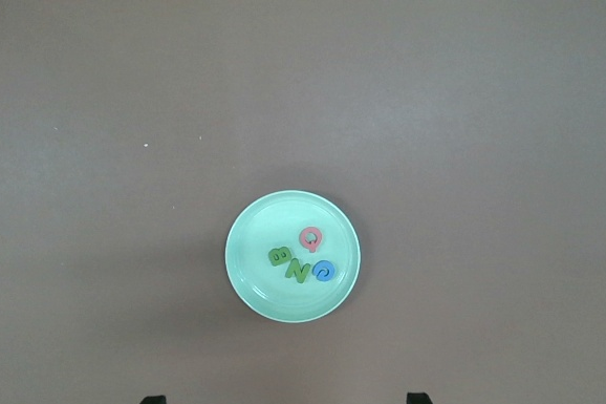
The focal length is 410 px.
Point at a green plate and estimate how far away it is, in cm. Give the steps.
Location: (291, 275)
Edge pixels: (245, 209), (340, 303)
Apparent size = sqrt((340 - 245)^2 + (303 - 209)^2) = 134 px
Physical size: about 19.7 cm
Distance from the camera = focal length * physical size / apparent size = 410 * 19.7 / 134 = 60.3 cm
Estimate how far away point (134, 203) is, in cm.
61.0
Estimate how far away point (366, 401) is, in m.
0.666
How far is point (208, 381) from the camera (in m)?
0.664
